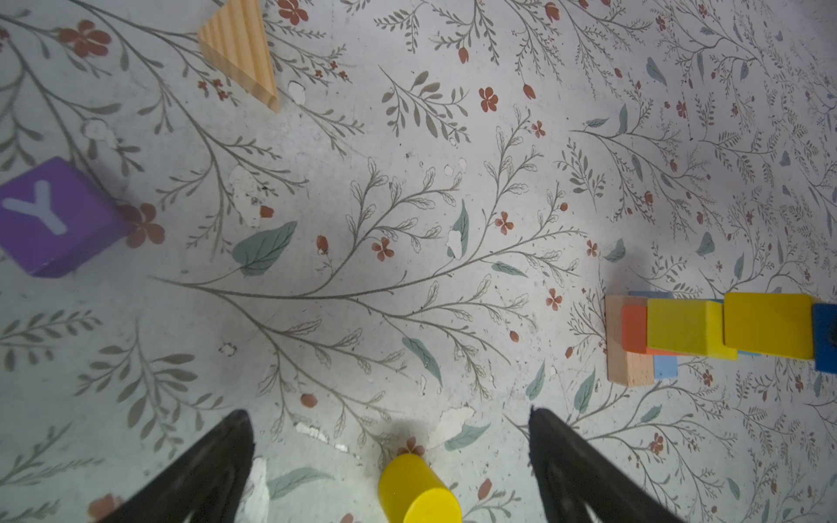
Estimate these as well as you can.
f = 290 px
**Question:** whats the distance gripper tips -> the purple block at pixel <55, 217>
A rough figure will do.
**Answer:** 14 cm

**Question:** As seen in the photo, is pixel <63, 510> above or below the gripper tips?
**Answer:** Below

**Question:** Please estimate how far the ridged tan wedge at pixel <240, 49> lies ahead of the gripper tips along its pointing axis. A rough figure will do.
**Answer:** 10 cm

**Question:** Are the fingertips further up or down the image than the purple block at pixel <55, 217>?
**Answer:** Down

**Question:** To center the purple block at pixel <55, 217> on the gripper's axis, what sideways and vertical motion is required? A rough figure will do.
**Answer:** 12 cm to the left, 5 cm up

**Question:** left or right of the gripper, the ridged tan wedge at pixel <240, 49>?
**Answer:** Left

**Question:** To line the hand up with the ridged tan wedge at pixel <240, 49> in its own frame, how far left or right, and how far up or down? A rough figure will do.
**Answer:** 7 cm to the left, 11 cm up

